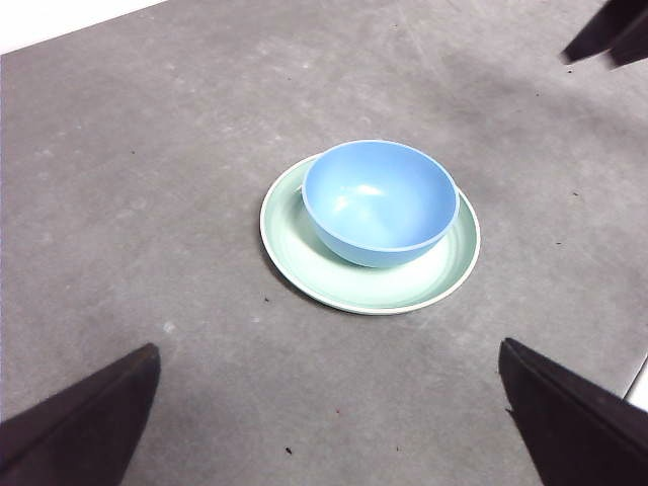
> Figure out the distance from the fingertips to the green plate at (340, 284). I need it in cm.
27.5 cm
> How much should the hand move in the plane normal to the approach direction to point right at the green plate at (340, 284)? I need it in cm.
Right 0.7 cm; down 10.1 cm
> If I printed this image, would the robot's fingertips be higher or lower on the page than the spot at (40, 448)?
Higher
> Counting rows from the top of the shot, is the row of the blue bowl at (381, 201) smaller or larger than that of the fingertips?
Smaller
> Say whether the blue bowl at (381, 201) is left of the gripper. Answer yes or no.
No
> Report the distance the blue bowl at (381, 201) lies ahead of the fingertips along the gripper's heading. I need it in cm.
34.2 cm
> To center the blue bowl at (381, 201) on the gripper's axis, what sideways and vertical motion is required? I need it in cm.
Right 4.9 cm; down 5.1 cm
